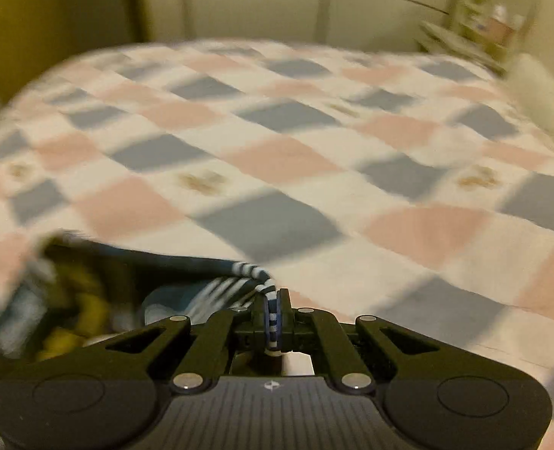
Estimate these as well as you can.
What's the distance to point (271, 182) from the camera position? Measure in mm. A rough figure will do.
325

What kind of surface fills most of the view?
It is a broad, soft-looking fabric cover with a diamond check pattern in pink, grey and cream.

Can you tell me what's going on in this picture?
A black gripper is pinching a blue-and-white striped part of a dark fabric item with yellow areas, above a checked fabric cover.

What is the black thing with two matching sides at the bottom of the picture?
It is the gripper that the camera is looking out over.

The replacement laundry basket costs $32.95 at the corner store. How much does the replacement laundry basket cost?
It costs $32.95.

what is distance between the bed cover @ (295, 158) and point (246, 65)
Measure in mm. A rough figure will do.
242

